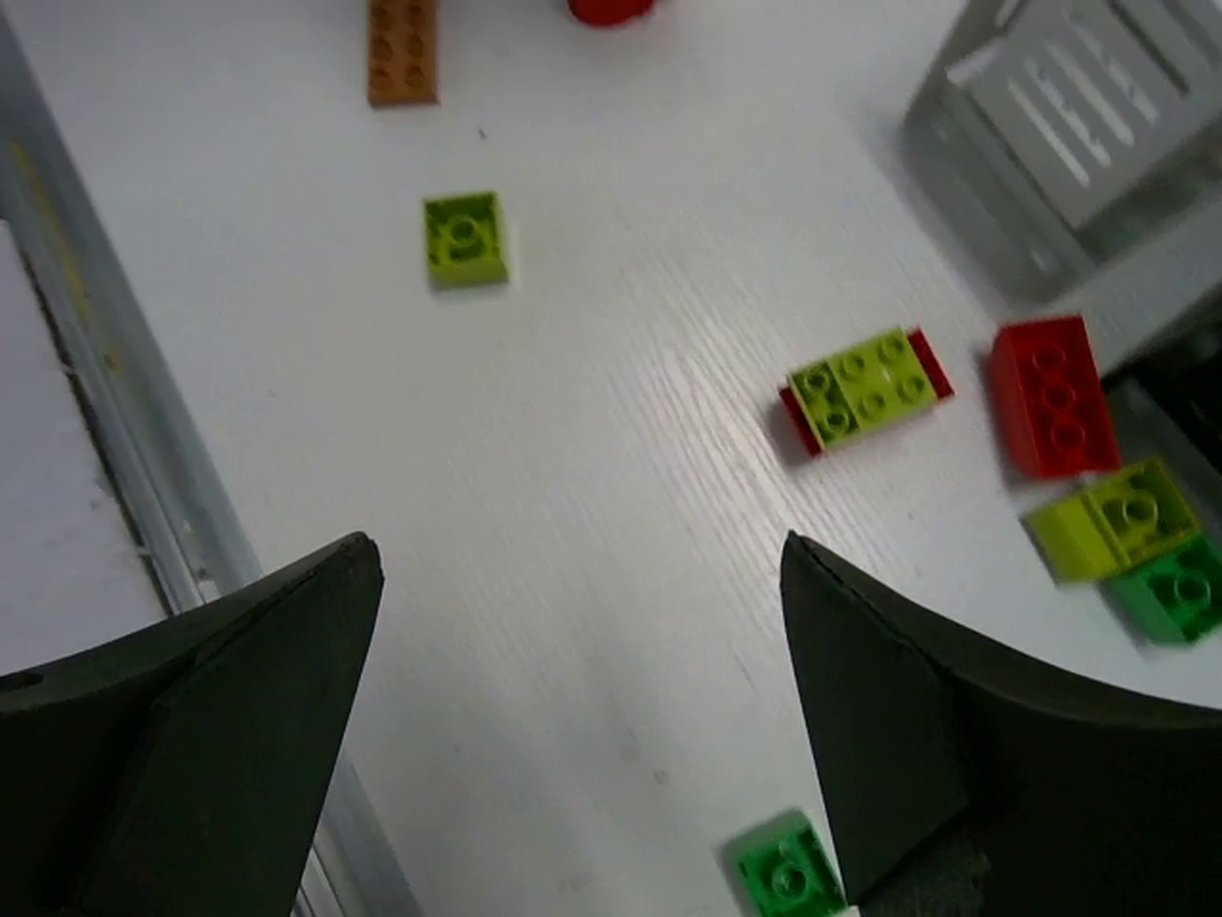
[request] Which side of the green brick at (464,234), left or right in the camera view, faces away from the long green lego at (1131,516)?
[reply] Left.
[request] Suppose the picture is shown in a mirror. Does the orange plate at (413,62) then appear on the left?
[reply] No.
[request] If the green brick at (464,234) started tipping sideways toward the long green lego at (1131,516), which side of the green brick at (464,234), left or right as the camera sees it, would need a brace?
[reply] Right.
